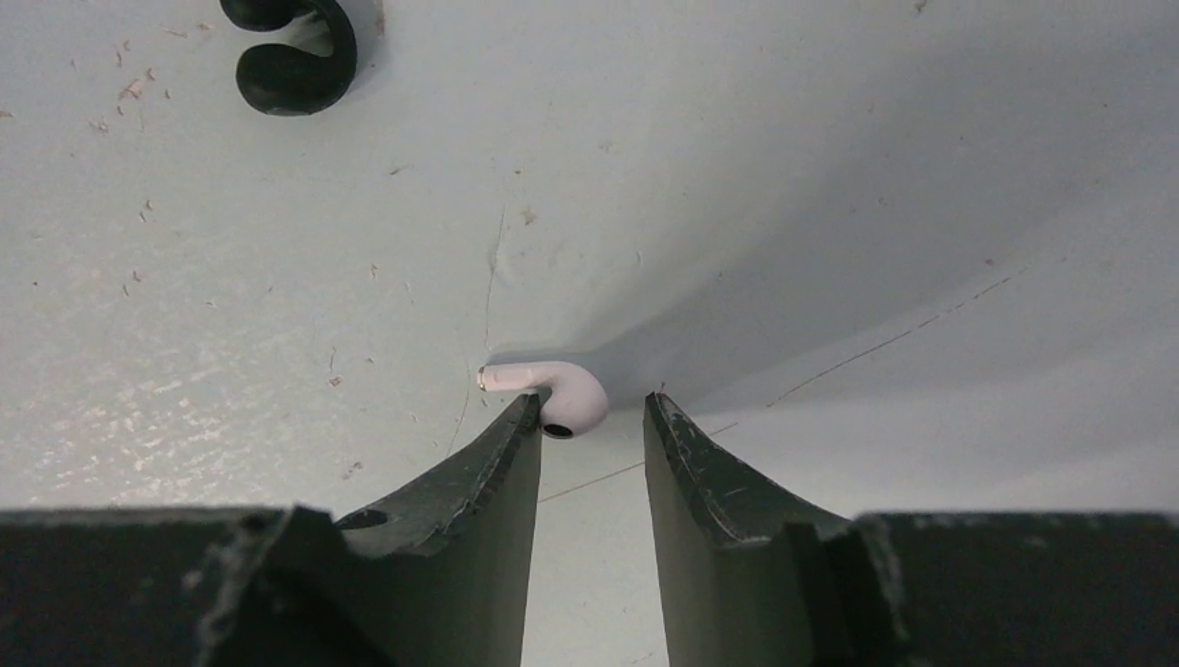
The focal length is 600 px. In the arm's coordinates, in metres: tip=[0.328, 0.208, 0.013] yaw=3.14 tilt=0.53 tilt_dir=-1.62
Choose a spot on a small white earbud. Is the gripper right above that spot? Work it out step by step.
Small white earbud: at (574, 409)
Spot straight below the gripper: (592, 404)
Error right in the image ~ -0.005 m
Error up in the image ~ 0.000 m
Image right, in the arm's axes = (cos(yaw), sin(yaw)) = (cos(3.14), sin(3.14)) = (-1.000, 0.002)
Image up, in the arm's axes = (-sin(yaw), cos(yaw)) = (-0.002, -1.000)
Move = error right * image right + error up * image up = -0.005 * (-1.000, 0.002) + 0.000 * (-0.002, -1.000) = (0.005, 0.000) m
Goal = tip + move = (0.328, 0.208) + (0.005, 0.000) = (0.333, 0.208) m
Length of the move = sqrt(0.005**2 + 0.000**2) = 0.005 m
Lined up (within 0.02 m)? 0.005 < 0.02, so yes
